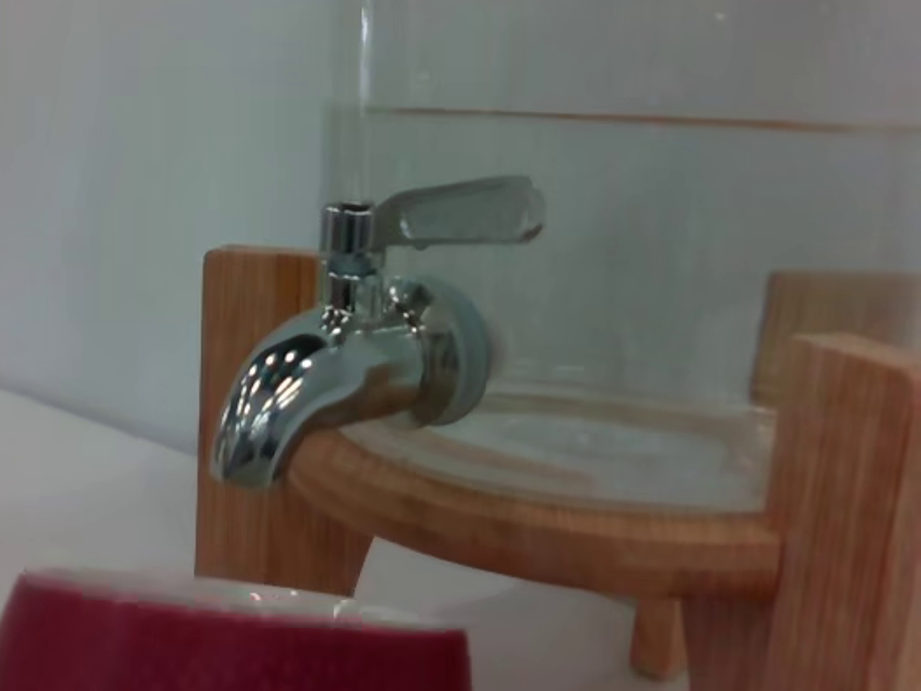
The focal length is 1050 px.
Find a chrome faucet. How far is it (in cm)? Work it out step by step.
Position in the image: (387, 345)
Edge pixels: (320, 302), (484, 384)
Size in pixels = √((484 − 320)² + (384 − 302)²) = 183 px
True size ≈ 3.9 cm
Distance = focal length × true size / size in pixels = 1050 × 3.9 / 183 = 22.4 cm
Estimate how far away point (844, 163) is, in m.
0.223
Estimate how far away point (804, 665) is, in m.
0.205
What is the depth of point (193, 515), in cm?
48.6
